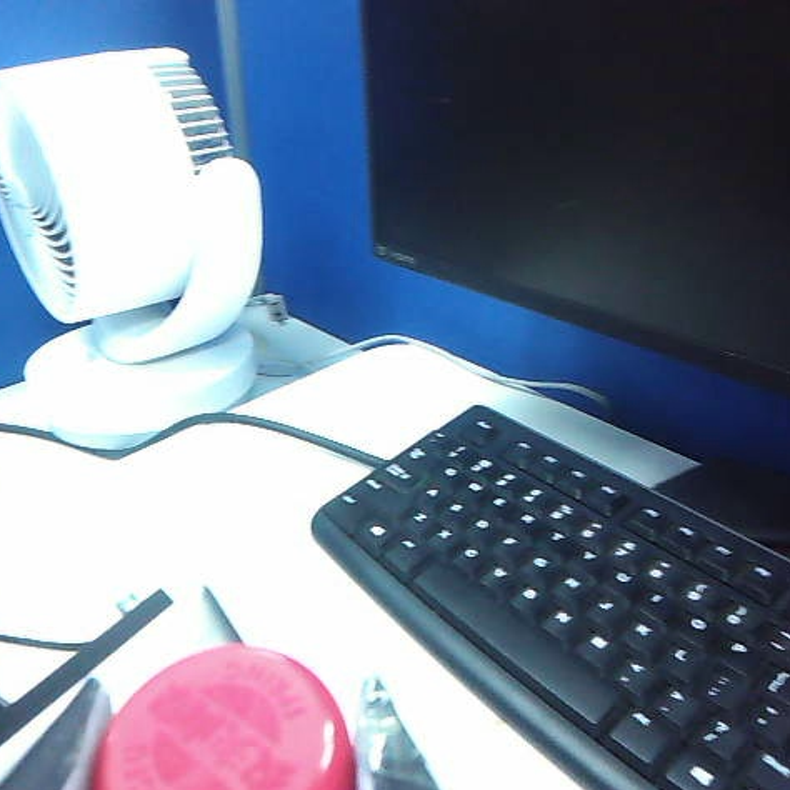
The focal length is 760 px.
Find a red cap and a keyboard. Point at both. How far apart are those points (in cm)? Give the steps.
Red cap: pixel (235, 724), depth ≈ 8.5 cm
Keyboard: pixel (647, 642), depth ≈ 33.9 cm
Gap in the image plane ≈ 17.6 cm
Depth gap = 33.9 - 8.5 = 25.4 cm
Total distance = sqrt(gap in the image plane^2 + depth gap^2) = sqrt(17.6^2 + 25.4^2) = 30.9 cm
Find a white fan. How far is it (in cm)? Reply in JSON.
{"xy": [124, 195], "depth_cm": 53.9}
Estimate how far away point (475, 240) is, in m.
0.411
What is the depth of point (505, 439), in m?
0.469
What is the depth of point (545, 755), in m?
0.325
